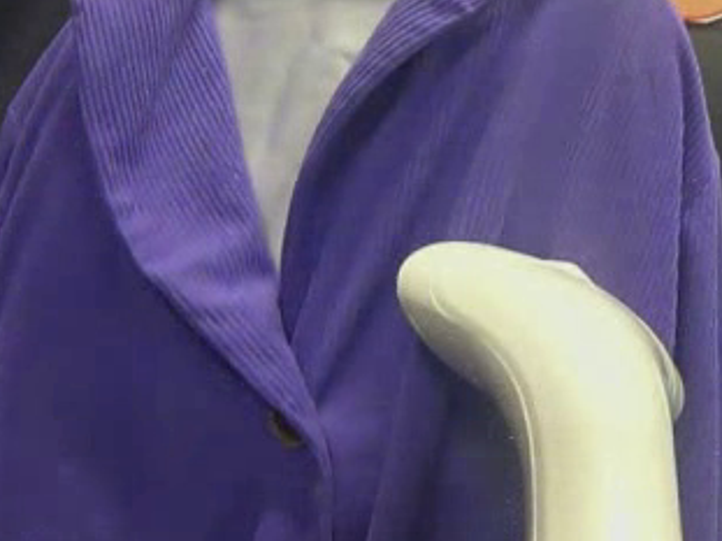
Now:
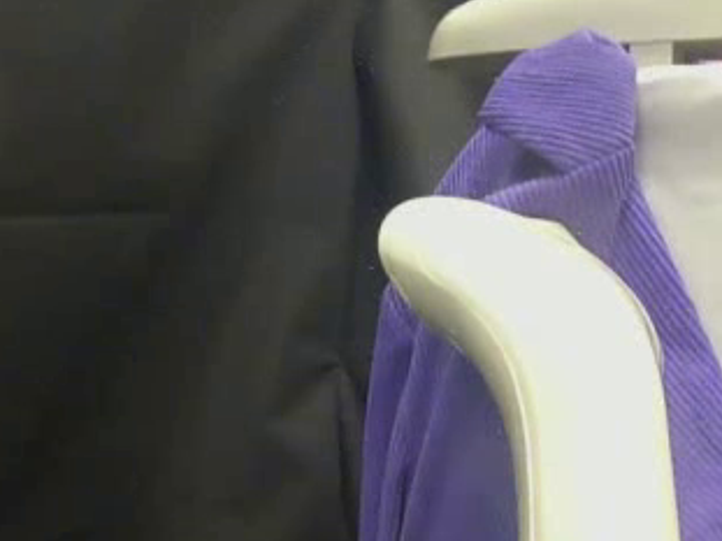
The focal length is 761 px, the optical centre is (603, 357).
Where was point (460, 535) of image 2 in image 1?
[23, 305]
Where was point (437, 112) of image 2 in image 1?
hidden
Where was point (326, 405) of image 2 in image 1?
hidden
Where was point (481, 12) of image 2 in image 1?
out of view
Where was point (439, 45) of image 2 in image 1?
out of view
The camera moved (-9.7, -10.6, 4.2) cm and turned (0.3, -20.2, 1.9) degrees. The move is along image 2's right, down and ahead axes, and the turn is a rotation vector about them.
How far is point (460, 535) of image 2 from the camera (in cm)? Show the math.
Match in image 1: (23, 305)
Lens distortion: too large to triangulate
Depth by eye ~ 31.3 cm
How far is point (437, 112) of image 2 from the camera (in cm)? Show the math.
Match in image 1: hidden, so can't triangulate
Depth by eye ~ 89.1 cm
